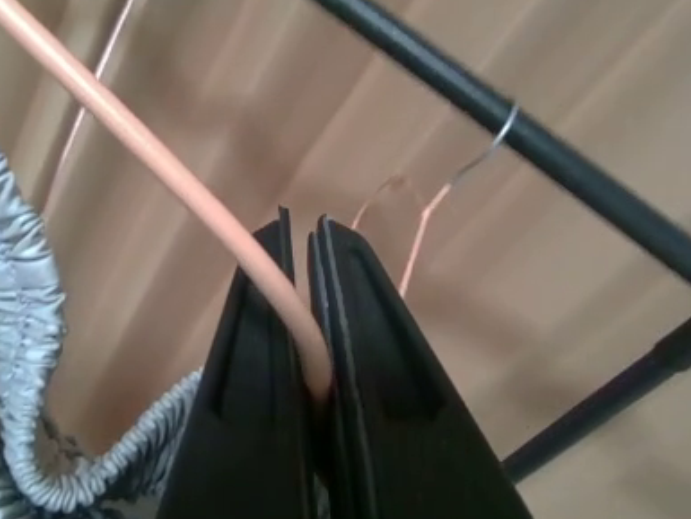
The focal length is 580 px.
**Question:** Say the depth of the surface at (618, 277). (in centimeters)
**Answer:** 63.3

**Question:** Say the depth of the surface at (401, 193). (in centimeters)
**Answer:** 63.4

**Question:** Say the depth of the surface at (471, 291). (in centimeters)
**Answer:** 67.1

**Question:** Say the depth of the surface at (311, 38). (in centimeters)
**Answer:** 56.7

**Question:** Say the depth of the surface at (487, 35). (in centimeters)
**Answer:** 54.5

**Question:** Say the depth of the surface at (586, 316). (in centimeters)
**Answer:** 65.9

